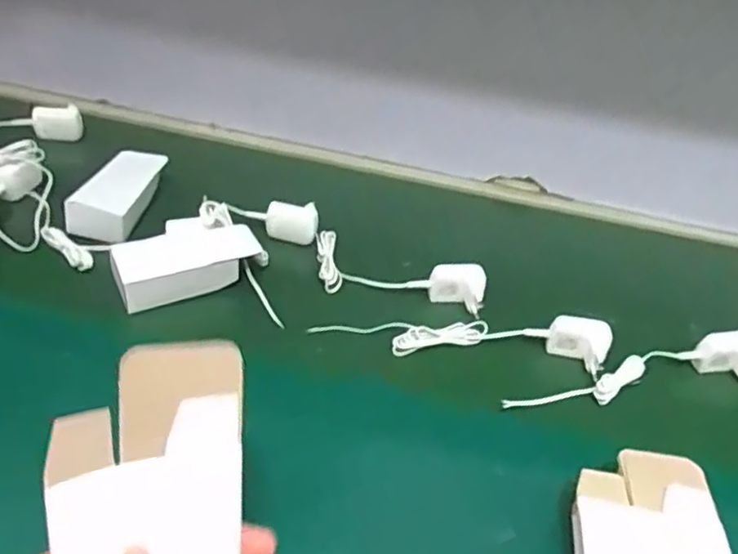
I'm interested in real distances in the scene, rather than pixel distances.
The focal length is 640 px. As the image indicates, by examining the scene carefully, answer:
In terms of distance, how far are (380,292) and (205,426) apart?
41.4 cm

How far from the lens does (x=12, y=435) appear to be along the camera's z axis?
563mm

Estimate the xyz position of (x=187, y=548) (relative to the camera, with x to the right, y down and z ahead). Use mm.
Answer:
(-90, 134, 317)

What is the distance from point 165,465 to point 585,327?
473 millimetres

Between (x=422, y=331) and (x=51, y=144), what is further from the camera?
(x=51, y=144)

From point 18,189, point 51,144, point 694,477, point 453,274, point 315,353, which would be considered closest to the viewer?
point 694,477

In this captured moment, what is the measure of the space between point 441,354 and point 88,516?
16.30 inches

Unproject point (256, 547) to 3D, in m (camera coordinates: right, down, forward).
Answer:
(-0.060, 0.143, 0.339)

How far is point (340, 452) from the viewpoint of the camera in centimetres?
54.7

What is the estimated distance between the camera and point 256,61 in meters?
0.95

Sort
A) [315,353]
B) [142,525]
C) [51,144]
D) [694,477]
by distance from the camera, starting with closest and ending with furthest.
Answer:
[142,525]
[694,477]
[315,353]
[51,144]

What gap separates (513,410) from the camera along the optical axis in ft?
1.97

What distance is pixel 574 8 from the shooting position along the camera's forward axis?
1053 mm

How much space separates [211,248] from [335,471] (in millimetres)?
285

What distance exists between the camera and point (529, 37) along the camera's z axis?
1081mm

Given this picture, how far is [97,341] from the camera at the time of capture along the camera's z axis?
0.61 meters

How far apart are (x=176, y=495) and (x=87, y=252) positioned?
0.45 m

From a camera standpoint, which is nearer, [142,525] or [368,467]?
[142,525]

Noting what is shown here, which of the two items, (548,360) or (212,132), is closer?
(548,360)

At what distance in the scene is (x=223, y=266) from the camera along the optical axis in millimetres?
668

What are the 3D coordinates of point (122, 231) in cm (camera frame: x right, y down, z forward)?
(-27.2, -5.0, 70.7)

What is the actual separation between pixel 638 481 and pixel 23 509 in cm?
50.4

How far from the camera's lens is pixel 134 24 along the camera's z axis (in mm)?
953
